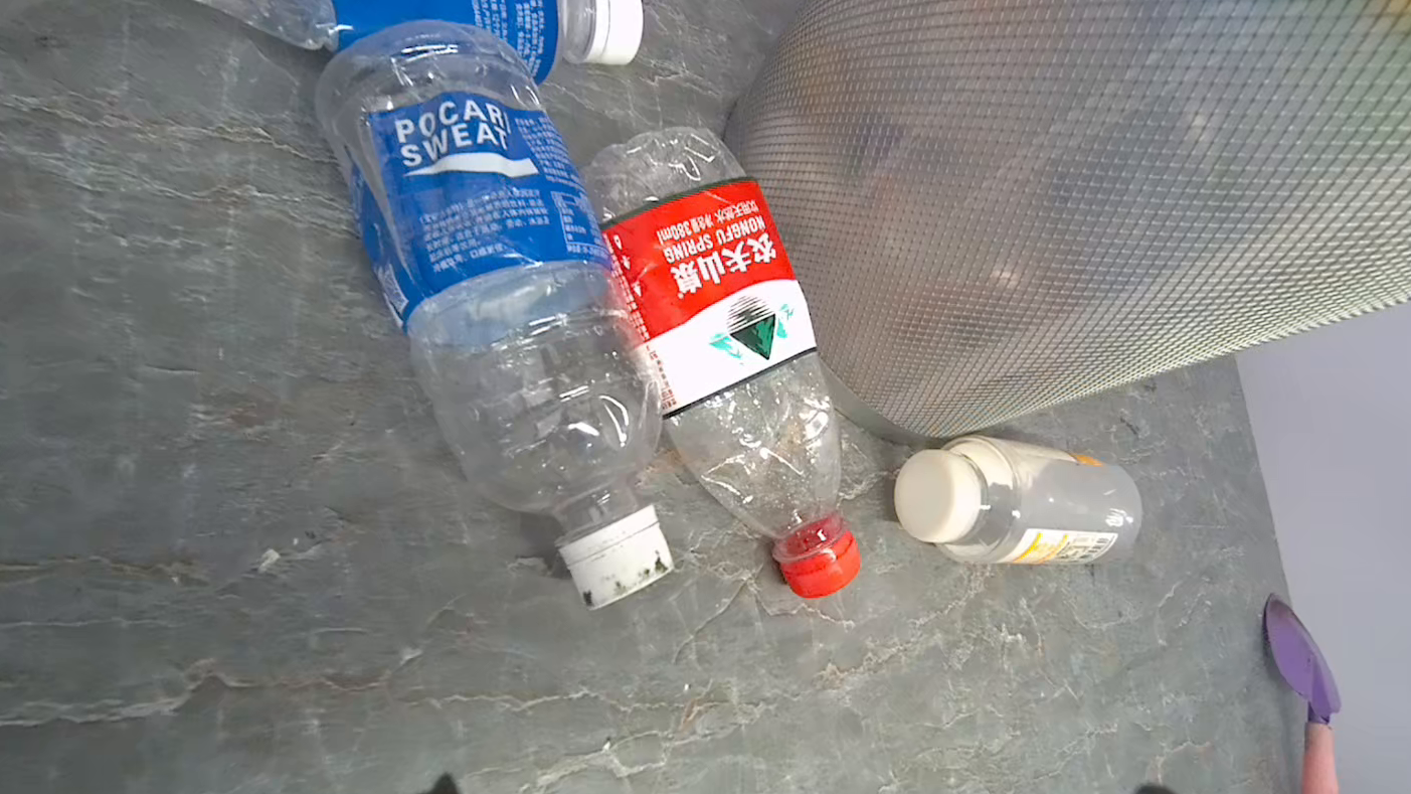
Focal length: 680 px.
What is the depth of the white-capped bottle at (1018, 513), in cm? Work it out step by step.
Real size: about 5.3 cm
Edge pixels: (1017, 562), (1020, 442)
Size in pixels = sqrt((1020 - 1017)^2 + (562 - 442)^2) = 120 px
Depth = focal length * real size / size in pixels = 680 * 5.3 / 120 = 30.0 cm
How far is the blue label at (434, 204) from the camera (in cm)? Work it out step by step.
Real size: about 6.3 cm
Edge pixels: (359, 226), (573, 166)
Size in pixels = sqrt((573 - 359)^2 + (226 - 166)^2) = 222 px
Depth = focal length * real size / size in pixels = 680 * 6.3 / 222 = 19.3 cm
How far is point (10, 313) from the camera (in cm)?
16.7
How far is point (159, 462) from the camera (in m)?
0.177
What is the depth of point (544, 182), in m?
0.196
